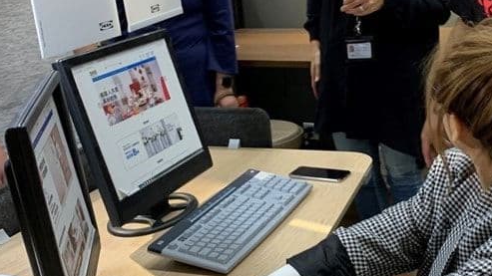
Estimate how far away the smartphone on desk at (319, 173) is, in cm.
163.7
